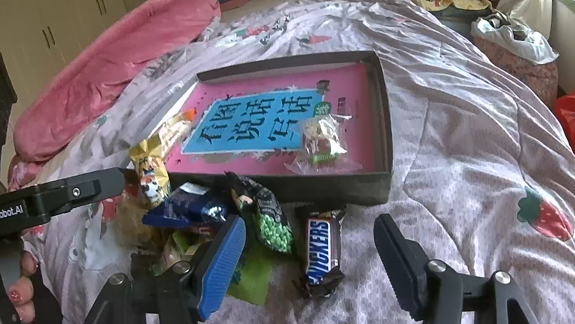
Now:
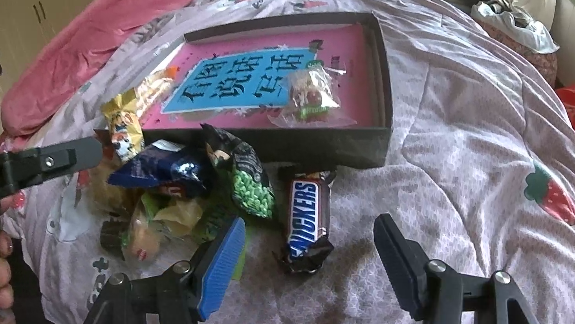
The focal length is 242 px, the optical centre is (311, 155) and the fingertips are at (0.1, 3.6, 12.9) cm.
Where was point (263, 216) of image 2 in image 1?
[283, 250]
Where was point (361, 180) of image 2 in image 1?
[367, 216]
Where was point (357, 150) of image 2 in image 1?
[363, 191]
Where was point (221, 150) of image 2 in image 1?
[245, 195]
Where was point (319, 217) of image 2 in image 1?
[332, 250]
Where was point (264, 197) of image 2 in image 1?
[284, 235]
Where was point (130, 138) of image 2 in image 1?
[157, 180]
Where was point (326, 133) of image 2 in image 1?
[336, 178]
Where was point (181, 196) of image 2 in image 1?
[210, 235]
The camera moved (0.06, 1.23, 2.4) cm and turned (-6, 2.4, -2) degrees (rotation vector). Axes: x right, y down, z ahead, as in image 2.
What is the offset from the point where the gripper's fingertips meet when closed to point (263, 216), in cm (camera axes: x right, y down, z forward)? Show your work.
Same point in image 1: (283, 250)
Lens distortion: small
Without the rotation = (283, 250) rotated by (6, -2.4, 2) degrees = (271, 221)
Parallax in x = 271 − 263 = 8 px, too small to triangulate
Depth ≈ 13.5 cm
Right of the camera ≈ -2.8 cm
Down from the camera ≈ 3.5 cm
Offset = (right, down, depth) − fingertips = (-2.8, 3.5, 13.5) − (0.1, 3.6, 12.9) = (-2.9, -0.1, 0.6) cm
Is that point where the fingertips would close? maybe
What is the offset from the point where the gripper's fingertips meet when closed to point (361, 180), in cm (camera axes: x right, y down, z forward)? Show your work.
Same point in image 1: (367, 216)
Lens distortion: too large to triangulate
Depth ≈ 15.8 cm
Right of the camera = (x − centre x) × depth / focal length = (361 − 311) × 15.8 / 242 = 3.3 cm
Down from the camera = (y − centre y) × depth / focal length = (180 − 155) × 15.8 / 242 = 1.6 cm
Offset = (right, down, depth) − fingertips = (3.3, 1.6, 15.8) − (0.1, 3.6, 12.9) = (3.2, -2.0, 2.9) cm
Is that point where the fingertips would close? no
